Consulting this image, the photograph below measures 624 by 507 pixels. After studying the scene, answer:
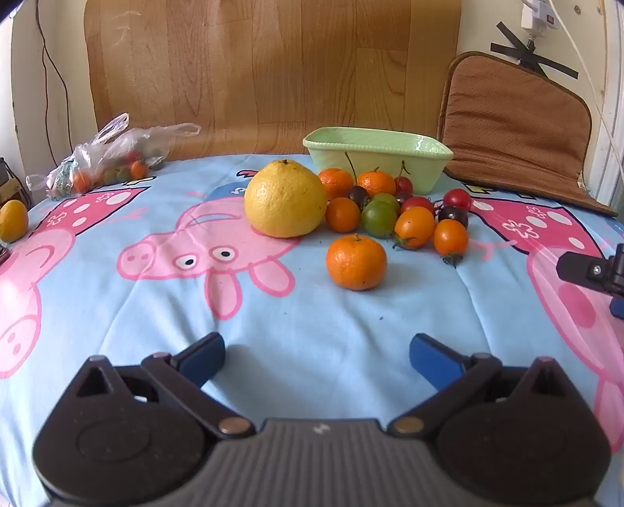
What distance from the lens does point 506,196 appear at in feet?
0.953

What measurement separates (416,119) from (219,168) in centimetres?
30.1

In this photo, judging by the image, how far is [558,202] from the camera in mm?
292

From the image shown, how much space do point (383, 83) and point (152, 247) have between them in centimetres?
38.2

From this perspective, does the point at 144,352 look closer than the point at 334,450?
No

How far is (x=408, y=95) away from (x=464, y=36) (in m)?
0.144

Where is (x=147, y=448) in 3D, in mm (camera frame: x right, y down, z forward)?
(-35, 40, 45)

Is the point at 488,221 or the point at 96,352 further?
the point at 488,221

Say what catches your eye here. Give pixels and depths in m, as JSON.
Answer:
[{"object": "green dish", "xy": [377, 149], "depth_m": 0.238}, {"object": "cartoon blanket", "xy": [116, 313], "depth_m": 0.144}, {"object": "big yellow citrus", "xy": [285, 199], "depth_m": 0.182}]

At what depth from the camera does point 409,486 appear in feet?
0.126

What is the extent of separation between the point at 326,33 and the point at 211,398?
44.3 cm

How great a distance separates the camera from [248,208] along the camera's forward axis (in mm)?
198

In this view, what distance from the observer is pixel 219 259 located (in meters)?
0.185

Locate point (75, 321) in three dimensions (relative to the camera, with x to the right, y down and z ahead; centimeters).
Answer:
(-14.7, 3.9, 13.7)

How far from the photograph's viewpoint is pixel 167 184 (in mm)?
316

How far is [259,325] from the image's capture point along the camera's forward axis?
0.460 ft

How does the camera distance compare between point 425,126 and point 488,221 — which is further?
point 425,126

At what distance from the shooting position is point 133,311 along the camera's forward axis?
0.145 metres
